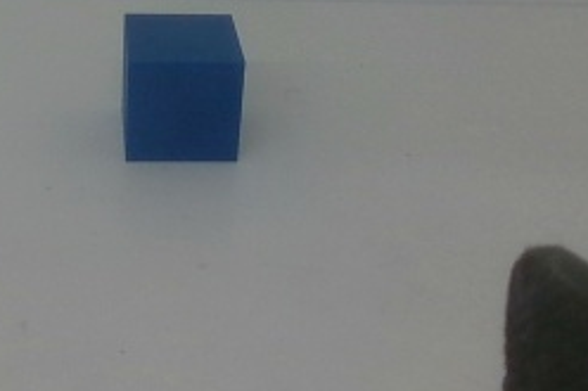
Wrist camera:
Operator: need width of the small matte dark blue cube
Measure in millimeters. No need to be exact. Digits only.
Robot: 52
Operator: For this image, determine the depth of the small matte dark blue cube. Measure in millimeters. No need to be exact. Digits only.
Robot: 471
